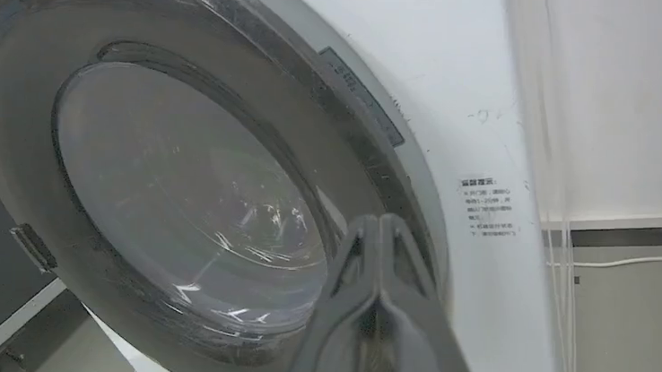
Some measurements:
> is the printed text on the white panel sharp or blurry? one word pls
Blurry
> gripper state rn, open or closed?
Closed, fingertips together
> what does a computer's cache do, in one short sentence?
It keeps frequently used data close at hand so it can be accessed faster.
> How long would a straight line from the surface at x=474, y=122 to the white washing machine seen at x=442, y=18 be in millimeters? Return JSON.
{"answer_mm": 62}
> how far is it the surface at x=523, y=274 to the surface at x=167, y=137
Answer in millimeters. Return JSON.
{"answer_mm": 346}
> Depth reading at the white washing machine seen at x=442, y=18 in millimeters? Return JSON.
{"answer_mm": 235}
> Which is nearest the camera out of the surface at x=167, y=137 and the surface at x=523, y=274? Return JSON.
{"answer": "surface at x=523, y=274"}
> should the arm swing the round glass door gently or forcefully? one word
Gently
